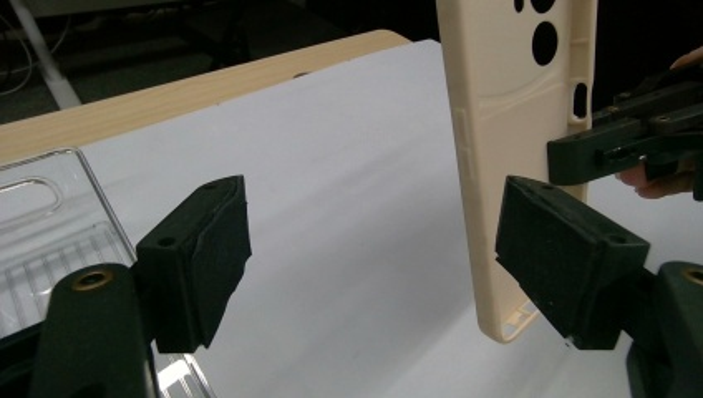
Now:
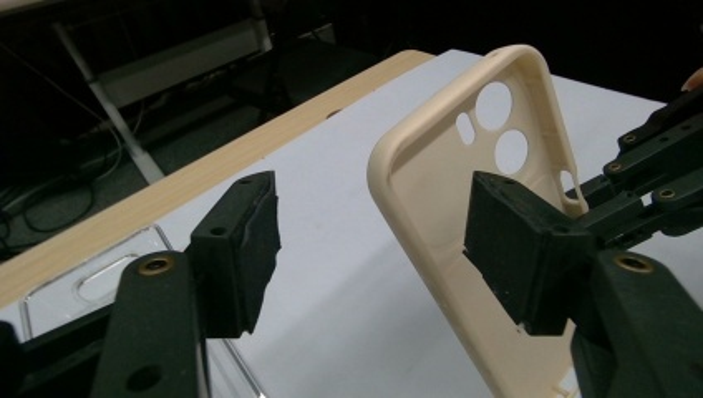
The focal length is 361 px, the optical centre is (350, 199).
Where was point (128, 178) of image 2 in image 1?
[36, 103]
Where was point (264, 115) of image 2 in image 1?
[216, 65]
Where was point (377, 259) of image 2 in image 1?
[333, 233]
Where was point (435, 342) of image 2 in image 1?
[385, 327]
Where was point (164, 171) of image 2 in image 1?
[85, 101]
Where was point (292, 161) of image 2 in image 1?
[253, 113]
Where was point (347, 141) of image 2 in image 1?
[314, 105]
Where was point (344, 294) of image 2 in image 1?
[293, 265]
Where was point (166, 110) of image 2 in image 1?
[98, 36]
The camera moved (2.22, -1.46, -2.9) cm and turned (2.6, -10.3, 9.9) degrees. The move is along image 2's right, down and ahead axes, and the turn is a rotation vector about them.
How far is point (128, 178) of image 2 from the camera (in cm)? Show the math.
Same point in image 1: (36, 103)
Lens distortion: small
With the camera's turn undone = (36, 103) rotated by (-2.6, 10.3, -9.9) degrees = (129, 174)
Parallax in y = 174 − 178 = -4 px, too small to triangulate
Depth ≈ 149.6 cm
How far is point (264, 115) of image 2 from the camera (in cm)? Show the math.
Same point in image 1: (216, 65)
Lens distortion: small
With the camera's turn undone = (216, 65) rotated by (-2.6, 10.3, -9.9) degrees = (269, 108)
Parallax in y = 108 − 115 = -7 px, too small to triangulate
Depth ≈ 105.5 cm
